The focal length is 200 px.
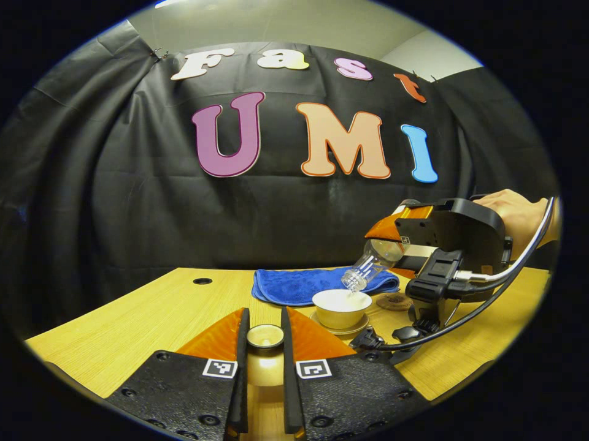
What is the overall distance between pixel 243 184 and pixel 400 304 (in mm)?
556

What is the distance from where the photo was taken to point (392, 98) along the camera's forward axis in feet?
2.189

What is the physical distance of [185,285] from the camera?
41.5 cm

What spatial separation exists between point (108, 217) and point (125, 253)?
0.489 feet

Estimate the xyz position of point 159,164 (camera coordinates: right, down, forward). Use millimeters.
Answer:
(-456, -227, 532)

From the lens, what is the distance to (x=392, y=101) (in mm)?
665

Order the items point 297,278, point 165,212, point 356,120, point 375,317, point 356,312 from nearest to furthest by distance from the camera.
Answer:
point 356,312 → point 375,317 → point 297,278 → point 165,212 → point 356,120

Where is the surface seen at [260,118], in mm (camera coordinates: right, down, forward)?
(-103, -397, 580)

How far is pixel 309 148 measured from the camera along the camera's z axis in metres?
0.596

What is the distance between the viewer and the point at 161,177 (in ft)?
1.766

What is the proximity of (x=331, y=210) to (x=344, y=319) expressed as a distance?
447 mm

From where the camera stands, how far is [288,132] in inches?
23.40

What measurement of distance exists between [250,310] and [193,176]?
19.61 inches

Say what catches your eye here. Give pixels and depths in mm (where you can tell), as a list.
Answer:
- wooden table (145, 318): 212 mm
- bottle (367, 265)
- cream teacup (341, 307): 232 mm
- folded blue cloth (313, 285): 393 mm
- teacup lid (265, 336)
- cable (465, 319)

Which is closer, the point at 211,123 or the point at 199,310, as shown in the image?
the point at 199,310

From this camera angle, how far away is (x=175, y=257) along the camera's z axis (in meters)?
0.560

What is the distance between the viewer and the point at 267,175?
594 mm

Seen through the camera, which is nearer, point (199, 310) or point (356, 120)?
point (199, 310)
